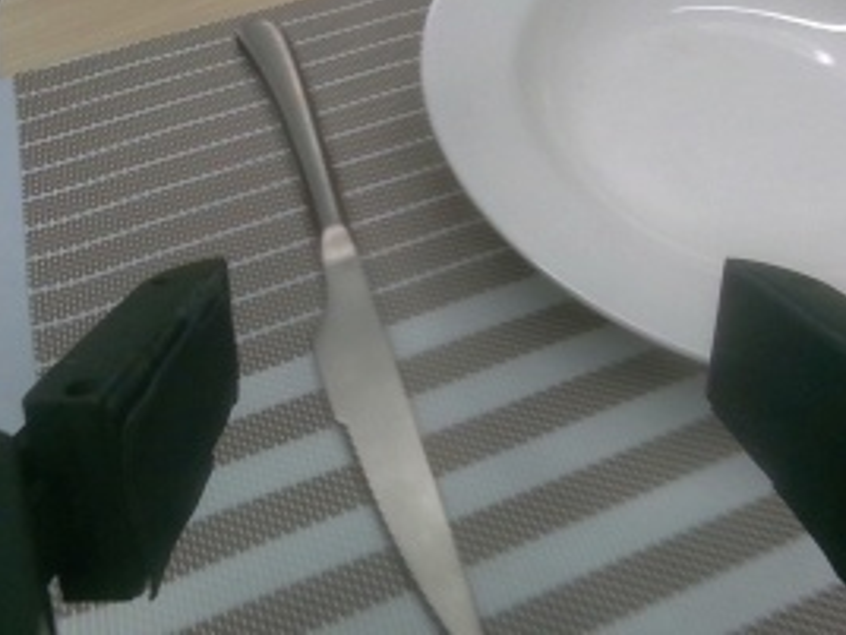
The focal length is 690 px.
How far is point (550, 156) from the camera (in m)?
0.207
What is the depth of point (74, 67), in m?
0.259
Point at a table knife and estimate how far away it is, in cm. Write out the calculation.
Location: (361, 352)
Endpoints: (313, 344), (379, 323)
Size in the image = √((379 − 313)² + (344 − 323)²) = 69 px
True size ≈ 2.0 cm
Depth = focal length × true size / size in the image = 690 × 2.0 / 69 = 20.0 cm
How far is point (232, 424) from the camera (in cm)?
18.6
